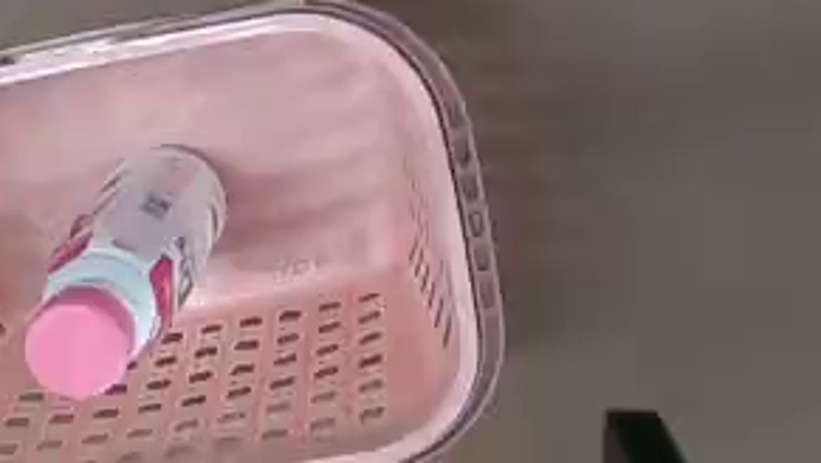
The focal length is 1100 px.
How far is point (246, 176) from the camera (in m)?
0.606
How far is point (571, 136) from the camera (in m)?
0.603
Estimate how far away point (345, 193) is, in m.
0.606
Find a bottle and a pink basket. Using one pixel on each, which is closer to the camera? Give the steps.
Bottle: at (131, 255), depth ≈ 44.9 cm
Pink basket: at (337, 340), depth ≈ 55.2 cm
Depths: 44.9 < 55.2
Closer to the camera: bottle
